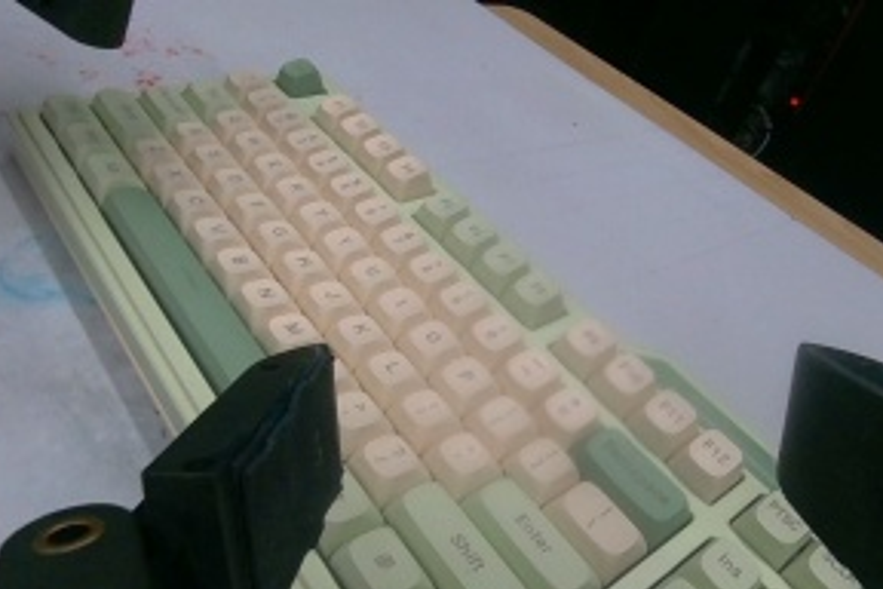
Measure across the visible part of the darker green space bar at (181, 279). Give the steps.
Real size: about 1.6 cm
Edges: (156, 297), (199, 268)
Apparent size = sqrt((199 - 156)^2 + (297 - 268)^2) = 52 px
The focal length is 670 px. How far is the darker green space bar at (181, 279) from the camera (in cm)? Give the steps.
Distance = focal length * real size / apparent size = 670 * 1.6 / 52 = 20.6 cm
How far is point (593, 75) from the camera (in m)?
0.563
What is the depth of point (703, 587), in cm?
17.5
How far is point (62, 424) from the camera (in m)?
0.199
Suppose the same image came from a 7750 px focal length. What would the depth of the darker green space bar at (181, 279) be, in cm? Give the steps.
Distance = focal length * real size / apparent size = 7750 * 1.6 / 52 = 238.5 cm
